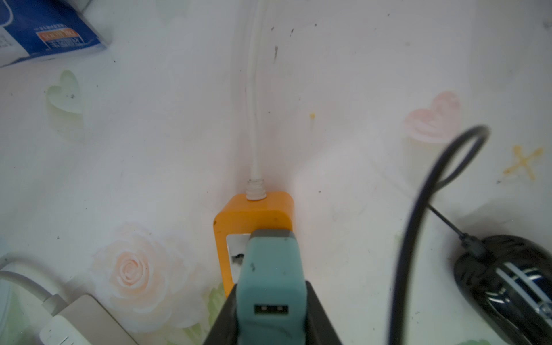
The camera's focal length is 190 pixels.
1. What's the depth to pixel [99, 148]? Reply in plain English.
The depth of pixel [99, 148] is 173 millimeters.
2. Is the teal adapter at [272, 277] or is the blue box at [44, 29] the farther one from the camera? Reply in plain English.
Out of the teal adapter at [272, 277] and the blue box at [44, 29], the one further from the camera is the blue box.
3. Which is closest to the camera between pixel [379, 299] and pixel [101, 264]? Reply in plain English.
Looking at pixel [379, 299] and pixel [101, 264], the camera sits closer to pixel [379, 299].
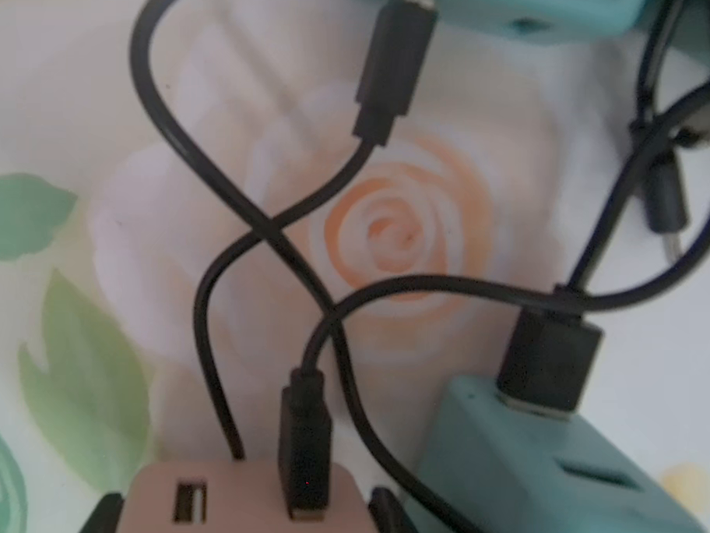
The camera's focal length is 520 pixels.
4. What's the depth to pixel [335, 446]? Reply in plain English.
The depth of pixel [335, 446] is 113 millimeters.
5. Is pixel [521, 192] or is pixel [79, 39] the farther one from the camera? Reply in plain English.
Out of pixel [521, 192] and pixel [79, 39], the one further from the camera is pixel [521, 192].
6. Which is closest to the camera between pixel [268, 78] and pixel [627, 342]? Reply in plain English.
Looking at pixel [268, 78] and pixel [627, 342], the camera sits closer to pixel [268, 78].
